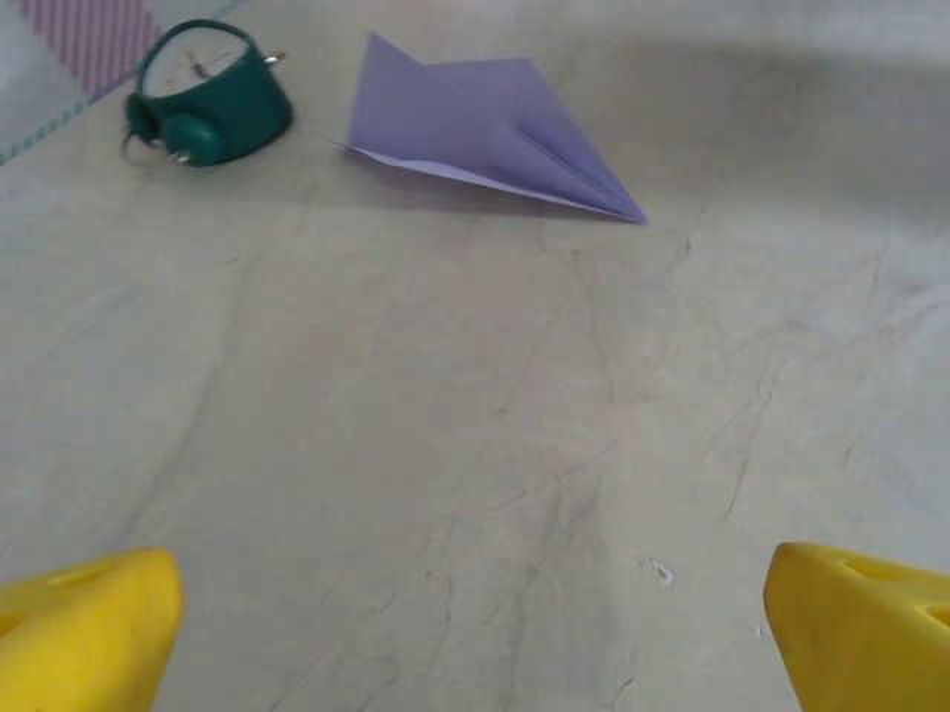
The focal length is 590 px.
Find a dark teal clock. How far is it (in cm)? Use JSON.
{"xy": [210, 103], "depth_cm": 35.4}
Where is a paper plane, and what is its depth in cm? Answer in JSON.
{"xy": [490, 125], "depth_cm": 31.6}
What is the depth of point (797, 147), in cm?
31.4
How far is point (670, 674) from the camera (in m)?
0.196
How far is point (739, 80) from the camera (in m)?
0.350
